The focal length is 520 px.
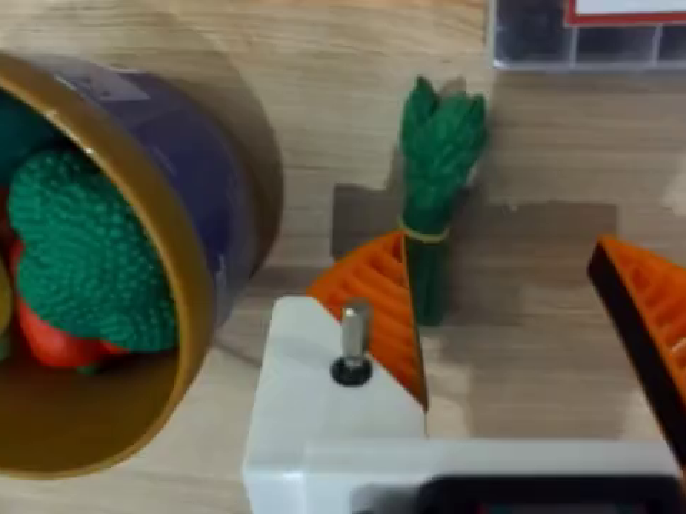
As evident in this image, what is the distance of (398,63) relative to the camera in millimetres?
191

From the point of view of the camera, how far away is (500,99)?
0.610ft

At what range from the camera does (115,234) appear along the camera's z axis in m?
0.157

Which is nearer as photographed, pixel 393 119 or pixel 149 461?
pixel 393 119

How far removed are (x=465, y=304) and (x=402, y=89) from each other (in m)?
0.090

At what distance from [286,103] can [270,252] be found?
0.061 meters

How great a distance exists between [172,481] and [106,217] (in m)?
0.178

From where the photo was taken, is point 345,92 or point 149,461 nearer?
point 345,92

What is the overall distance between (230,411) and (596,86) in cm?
21.1

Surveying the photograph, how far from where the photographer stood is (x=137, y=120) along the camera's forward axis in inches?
7.10

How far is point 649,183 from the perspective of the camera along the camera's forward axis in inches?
7.44

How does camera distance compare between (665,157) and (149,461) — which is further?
(149,461)

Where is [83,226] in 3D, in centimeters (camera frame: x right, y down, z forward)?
(-7.6, -0.9, 15.8)

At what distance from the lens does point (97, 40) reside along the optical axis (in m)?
0.205

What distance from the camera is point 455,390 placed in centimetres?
22.9

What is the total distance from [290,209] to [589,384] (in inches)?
5.80

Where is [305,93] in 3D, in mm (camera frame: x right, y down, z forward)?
(-14, -62, 198)

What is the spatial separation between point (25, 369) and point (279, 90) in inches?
5.55

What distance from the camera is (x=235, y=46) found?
0.197 m

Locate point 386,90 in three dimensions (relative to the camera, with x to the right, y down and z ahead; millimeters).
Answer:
(16, -62, 195)

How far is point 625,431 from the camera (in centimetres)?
22.1
